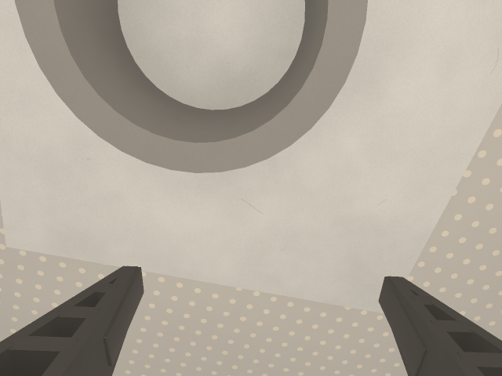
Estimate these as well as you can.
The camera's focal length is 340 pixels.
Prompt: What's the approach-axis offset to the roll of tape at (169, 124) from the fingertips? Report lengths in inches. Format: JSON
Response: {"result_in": 1.9}

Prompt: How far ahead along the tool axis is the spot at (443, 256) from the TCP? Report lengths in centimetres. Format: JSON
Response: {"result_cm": 8.4}

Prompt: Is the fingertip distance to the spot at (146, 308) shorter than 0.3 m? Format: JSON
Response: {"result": true}

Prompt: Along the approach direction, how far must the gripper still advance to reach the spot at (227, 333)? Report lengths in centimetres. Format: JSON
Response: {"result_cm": 8.6}

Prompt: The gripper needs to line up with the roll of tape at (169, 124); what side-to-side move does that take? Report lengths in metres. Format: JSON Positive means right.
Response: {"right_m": -0.033}

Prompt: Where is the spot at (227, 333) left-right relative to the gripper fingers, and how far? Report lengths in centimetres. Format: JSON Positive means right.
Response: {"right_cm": -1.9}

